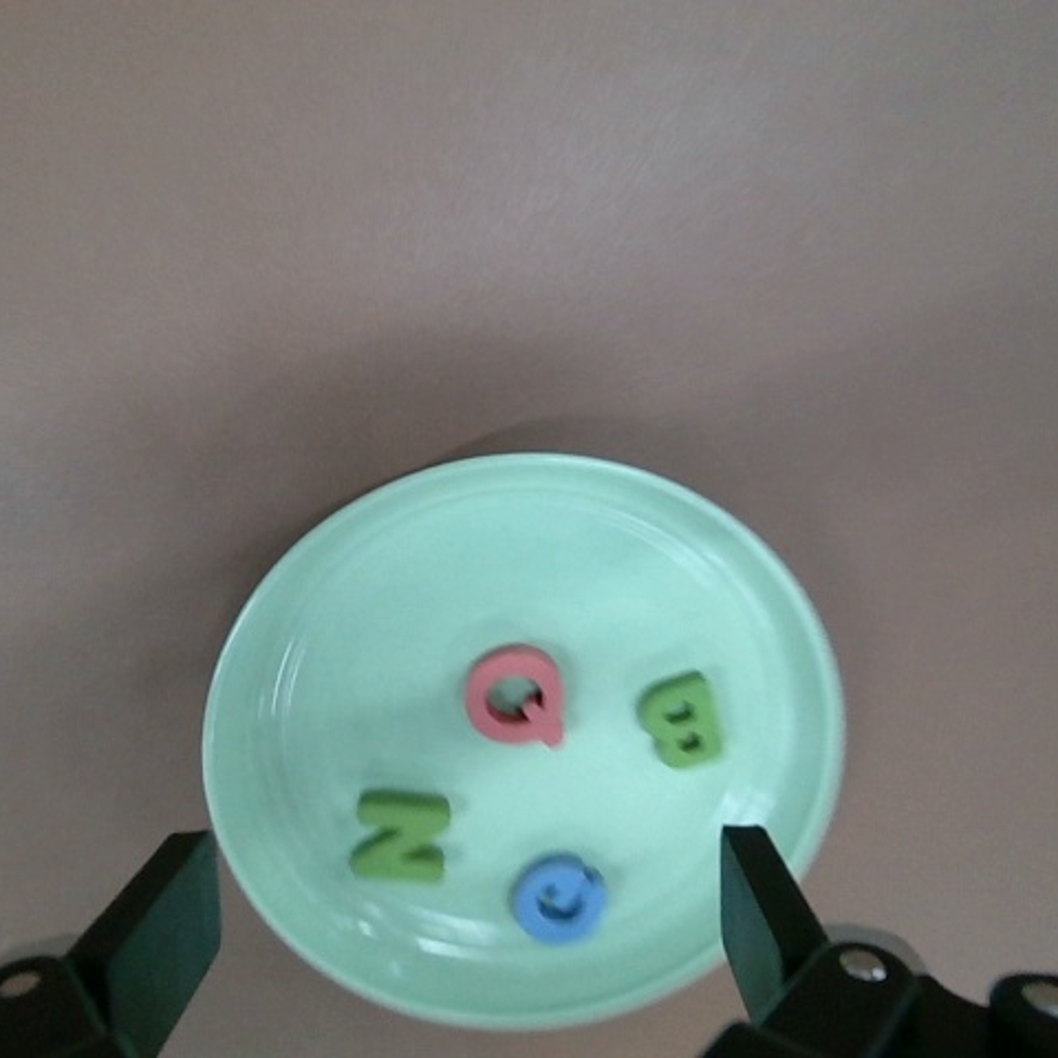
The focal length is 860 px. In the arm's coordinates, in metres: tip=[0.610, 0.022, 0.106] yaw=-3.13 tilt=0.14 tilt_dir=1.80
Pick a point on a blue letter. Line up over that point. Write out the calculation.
Blue letter: pixel (556, 895)
Spot straight below the gripper: (476, 629)
Gap right in the picture ≈ 0.025 m
Gap up in the picture ≈ -0.097 m
Picture right, in the arm's axes = (cos(yaw), sin(yaw)) = (cos(-3.13), sin(-3.13)) = (-1.000, -0.012)
Picture up, in the arm's axes = (-sin(yaw), cos(yaw)) = (0.012, -1.000)
Move = gap right × picture right + gap up × picture up = 0.025 × (-1.000, -0.012) + (-0.097) × (0.012, -1.000) = (-0.026, 0.097) m
Goal = tip + move = (0.610, 0.022) + (-0.026, 0.097) = (0.584, 0.119) m
Length of the move = √((-0.026)² + 0.097²) = 0.100 m
Lined up already (within 0.02 m)? 0.100 ≥ 0.02, so no
